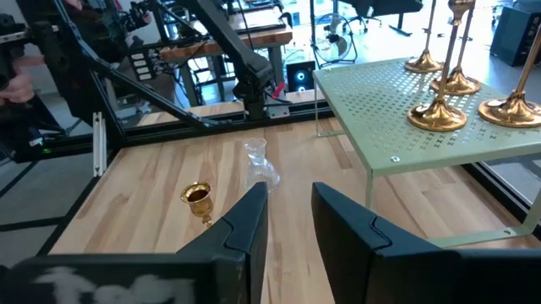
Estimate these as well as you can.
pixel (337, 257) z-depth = 80 millimeters
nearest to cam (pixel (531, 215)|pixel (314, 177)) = Pixel (531, 215)
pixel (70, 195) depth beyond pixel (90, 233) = 110 millimeters
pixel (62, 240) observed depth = 470 millimeters
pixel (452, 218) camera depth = 401 millimeters
